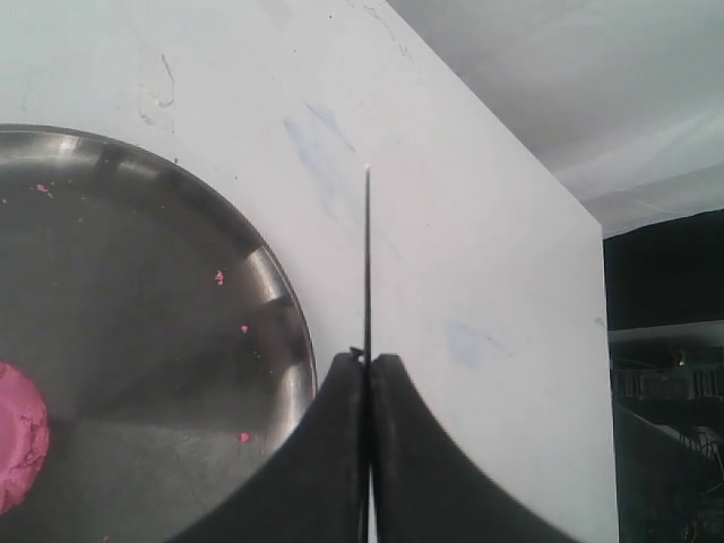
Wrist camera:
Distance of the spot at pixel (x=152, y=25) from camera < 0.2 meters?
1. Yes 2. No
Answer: 2. No
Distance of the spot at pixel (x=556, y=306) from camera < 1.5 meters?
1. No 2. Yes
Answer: 2. Yes
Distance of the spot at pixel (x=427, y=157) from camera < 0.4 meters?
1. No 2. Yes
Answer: 1. No
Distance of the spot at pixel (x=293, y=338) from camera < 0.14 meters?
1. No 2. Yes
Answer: 1. No
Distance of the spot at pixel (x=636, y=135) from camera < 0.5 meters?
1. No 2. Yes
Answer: 1. No
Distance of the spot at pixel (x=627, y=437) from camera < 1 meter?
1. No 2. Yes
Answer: 1. No
